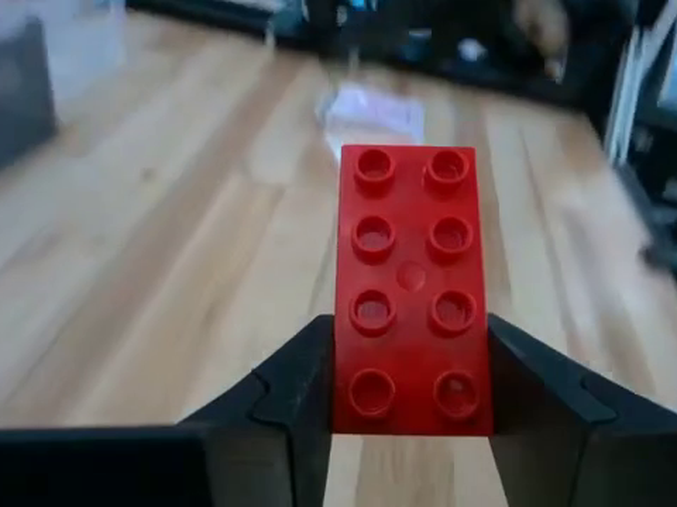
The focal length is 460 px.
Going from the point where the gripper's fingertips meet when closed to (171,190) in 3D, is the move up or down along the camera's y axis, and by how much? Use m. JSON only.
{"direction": "up", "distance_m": 0.066}

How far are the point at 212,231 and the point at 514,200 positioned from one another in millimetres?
259

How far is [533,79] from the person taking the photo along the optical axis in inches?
22.58

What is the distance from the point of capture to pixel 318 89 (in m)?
0.51

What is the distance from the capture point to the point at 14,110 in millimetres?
325

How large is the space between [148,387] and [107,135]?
245 mm

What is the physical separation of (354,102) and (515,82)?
0.25m

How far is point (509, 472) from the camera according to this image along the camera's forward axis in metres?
0.08

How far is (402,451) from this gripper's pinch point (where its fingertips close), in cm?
13.7

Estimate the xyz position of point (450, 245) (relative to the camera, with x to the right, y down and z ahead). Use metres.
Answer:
(0.025, -0.002, 0.102)

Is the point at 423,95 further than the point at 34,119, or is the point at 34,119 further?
the point at 423,95

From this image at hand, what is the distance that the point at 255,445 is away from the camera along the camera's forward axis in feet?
0.16

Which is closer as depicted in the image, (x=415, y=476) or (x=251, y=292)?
(x=415, y=476)

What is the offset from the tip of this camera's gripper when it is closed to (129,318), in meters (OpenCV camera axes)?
(-0.132, 0.016, 0.148)

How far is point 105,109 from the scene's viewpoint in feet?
1.36

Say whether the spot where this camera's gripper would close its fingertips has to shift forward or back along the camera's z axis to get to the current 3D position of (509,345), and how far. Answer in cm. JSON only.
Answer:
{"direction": "back", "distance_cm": 2.5}

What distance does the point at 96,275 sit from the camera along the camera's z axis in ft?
0.91

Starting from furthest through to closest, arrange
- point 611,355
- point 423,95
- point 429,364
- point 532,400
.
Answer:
point 423,95 → point 611,355 → point 429,364 → point 532,400

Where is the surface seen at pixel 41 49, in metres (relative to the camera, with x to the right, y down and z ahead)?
(-0.208, -0.143, 0.333)

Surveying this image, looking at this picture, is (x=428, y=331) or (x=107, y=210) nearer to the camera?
(x=428, y=331)

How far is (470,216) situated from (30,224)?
0.979 feet

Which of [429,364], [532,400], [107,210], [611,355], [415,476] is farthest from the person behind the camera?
[107,210]

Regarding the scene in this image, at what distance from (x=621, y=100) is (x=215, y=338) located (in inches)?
20.24

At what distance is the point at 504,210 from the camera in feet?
1.27

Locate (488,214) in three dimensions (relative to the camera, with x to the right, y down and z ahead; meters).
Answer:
(0.128, -0.033, 0.380)

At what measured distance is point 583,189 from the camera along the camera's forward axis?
43.5 cm

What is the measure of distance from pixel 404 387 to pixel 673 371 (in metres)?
0.28
